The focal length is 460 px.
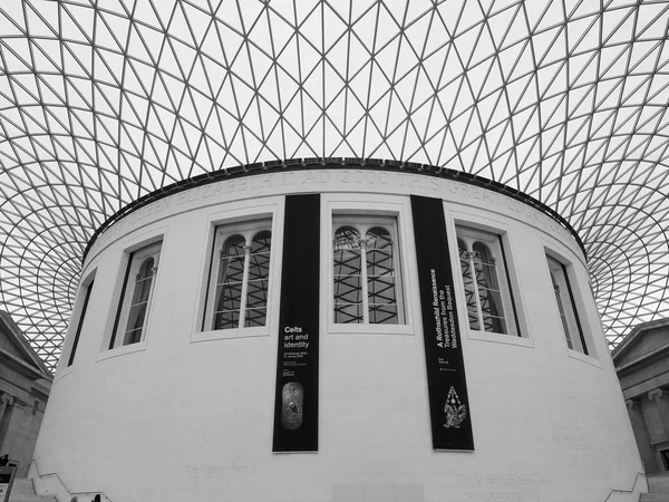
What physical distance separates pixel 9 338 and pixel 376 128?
35.2 m

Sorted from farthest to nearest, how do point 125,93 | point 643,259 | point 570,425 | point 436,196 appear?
point 643,259 > point 125,93 > point 436,196 > point 570,425

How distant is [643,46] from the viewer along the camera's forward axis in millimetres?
25281

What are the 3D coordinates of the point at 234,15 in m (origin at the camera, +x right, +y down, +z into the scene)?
(-5.06, -11.97, 23.55)

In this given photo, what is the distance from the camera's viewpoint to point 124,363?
19.4 metres

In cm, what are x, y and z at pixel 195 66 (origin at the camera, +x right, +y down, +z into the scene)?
(-757, -1006, 2530)

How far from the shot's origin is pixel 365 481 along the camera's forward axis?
600 inches

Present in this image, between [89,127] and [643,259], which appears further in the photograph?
[643,259]

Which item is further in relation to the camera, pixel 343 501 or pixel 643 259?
pixel 643 259

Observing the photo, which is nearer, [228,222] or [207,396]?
[207,396]

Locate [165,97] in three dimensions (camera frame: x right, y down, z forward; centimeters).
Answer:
(-973, -883, 2672)

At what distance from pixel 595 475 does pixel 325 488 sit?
10.5 m

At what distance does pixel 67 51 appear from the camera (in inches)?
1004

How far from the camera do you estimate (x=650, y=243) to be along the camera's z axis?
134 ft

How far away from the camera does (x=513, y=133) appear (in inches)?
1120

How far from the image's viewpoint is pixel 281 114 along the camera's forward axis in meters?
26.7

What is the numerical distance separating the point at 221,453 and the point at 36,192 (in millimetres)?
29347

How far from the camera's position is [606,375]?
21.5 m

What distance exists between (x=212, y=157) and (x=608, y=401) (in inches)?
975

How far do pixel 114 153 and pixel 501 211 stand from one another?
79.9 feet

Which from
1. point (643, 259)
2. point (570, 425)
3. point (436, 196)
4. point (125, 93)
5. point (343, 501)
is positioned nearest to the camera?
point (343, 501)

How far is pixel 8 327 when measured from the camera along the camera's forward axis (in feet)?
126

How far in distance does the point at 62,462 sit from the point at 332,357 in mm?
12131
